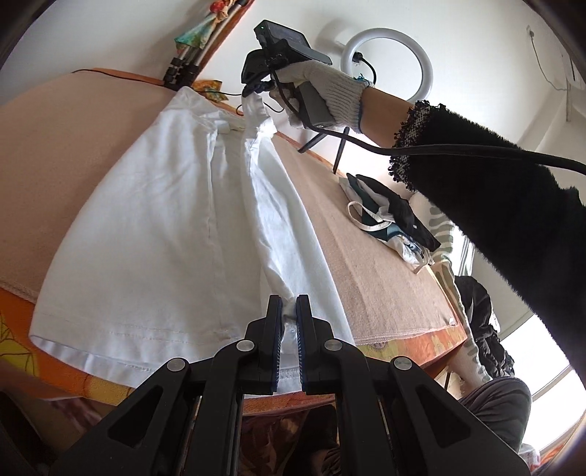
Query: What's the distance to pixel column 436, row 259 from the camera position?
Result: 724 mm, roughly.
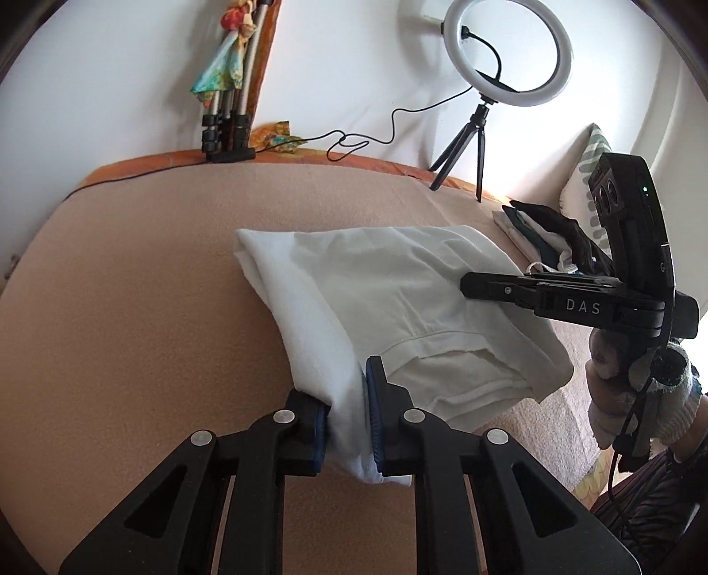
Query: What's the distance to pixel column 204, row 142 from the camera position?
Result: 335 mm, roughly.
